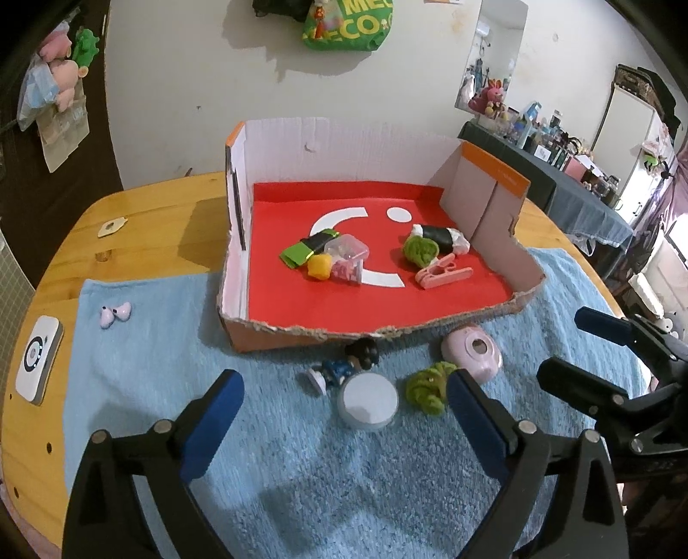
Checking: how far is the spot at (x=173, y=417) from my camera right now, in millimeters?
Close to 134 mm.
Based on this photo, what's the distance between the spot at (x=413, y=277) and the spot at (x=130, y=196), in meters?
The distance is about 0.453 m.
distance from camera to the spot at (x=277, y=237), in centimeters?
Depth: 25.6 cm.
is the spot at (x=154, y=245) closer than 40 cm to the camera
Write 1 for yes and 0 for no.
1
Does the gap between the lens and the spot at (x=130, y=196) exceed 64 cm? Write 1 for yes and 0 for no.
0
